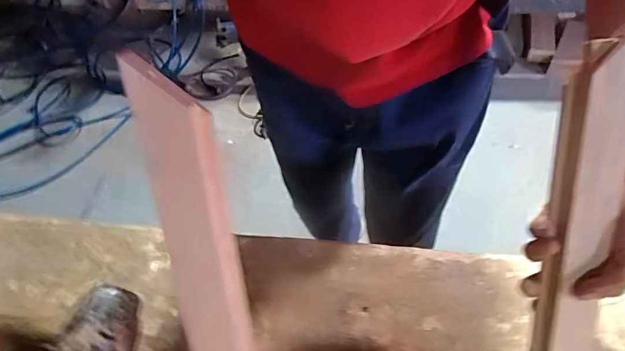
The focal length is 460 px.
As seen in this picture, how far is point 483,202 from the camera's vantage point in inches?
60.84

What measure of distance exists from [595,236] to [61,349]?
52.4 cm

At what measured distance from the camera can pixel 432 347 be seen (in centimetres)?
51.4

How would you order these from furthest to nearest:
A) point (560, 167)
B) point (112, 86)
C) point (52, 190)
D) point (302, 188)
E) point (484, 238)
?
point (112, 86), point (52, 190), point (484, 238), point (302, 188), point (560, 167)

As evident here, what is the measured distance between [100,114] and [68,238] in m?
1.347

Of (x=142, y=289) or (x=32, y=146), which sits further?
(x=32, y=146)

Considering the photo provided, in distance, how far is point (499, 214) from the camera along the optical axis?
1.489m

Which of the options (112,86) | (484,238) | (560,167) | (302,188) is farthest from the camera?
(112,86)

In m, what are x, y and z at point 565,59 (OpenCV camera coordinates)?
(0.888, -0.407, 1.564)

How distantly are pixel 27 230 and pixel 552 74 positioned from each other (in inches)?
63.26

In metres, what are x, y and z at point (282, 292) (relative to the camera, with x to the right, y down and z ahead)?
(-0.037, 0.148, 0.584)

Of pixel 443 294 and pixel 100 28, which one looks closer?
pixel 443 294

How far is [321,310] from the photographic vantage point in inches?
22.15

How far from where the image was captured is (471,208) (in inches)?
61.53

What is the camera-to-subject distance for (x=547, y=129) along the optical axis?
1489 millimetres

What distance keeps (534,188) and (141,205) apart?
1312 mm

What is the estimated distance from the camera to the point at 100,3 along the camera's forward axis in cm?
208.0

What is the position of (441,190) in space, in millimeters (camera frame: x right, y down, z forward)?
(206, 23, 717)

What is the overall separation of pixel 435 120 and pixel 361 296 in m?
0.247

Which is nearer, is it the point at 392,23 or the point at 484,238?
the point at 392,23

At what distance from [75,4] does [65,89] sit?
386mm

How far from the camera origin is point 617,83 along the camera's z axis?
0.331 metres

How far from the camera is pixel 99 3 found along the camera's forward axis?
2077 mm
